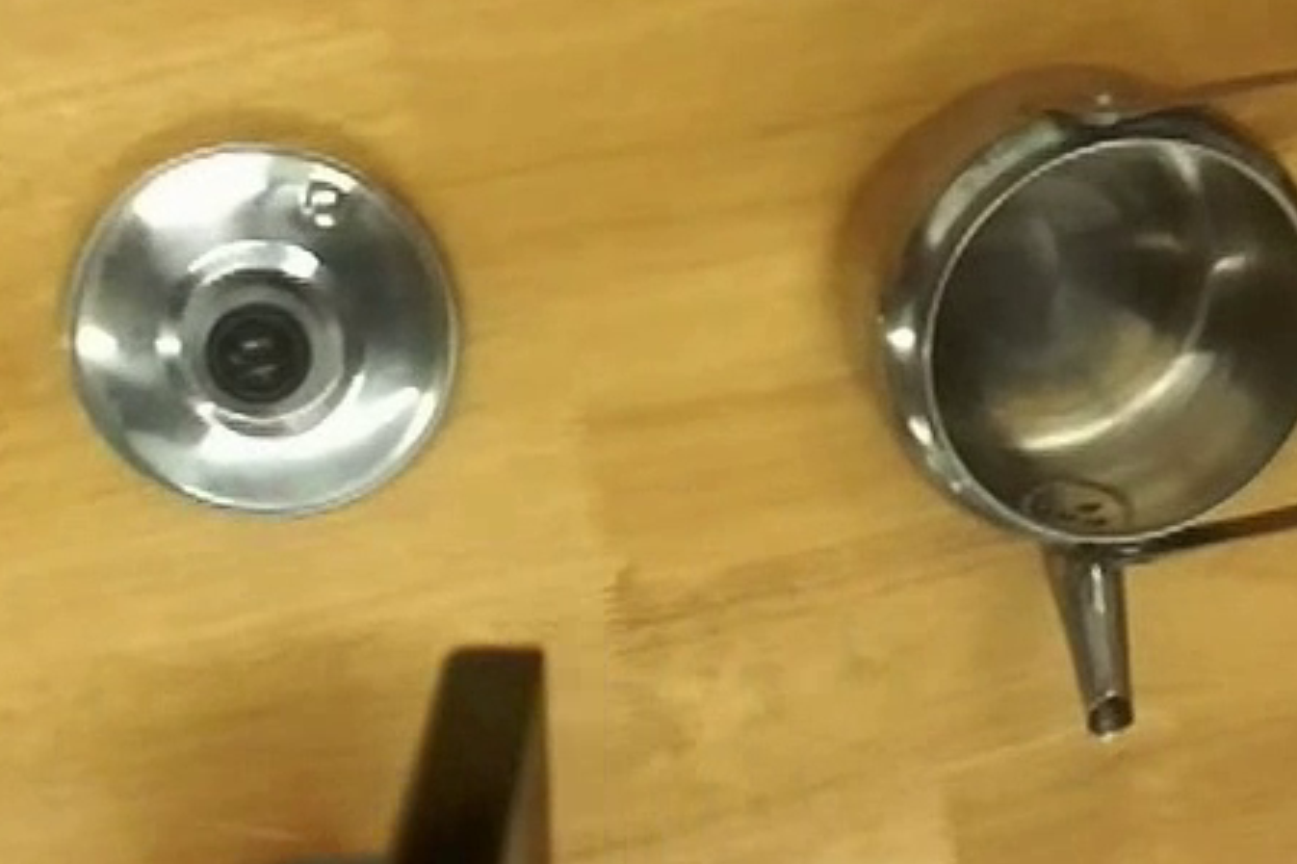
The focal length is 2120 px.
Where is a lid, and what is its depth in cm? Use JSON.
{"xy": [261, 313], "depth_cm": 50.9}
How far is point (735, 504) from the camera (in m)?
0.568
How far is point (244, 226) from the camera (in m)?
0.510
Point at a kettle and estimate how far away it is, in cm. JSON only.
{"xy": [1081, 241], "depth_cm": 55.0}
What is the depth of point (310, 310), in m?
0.516
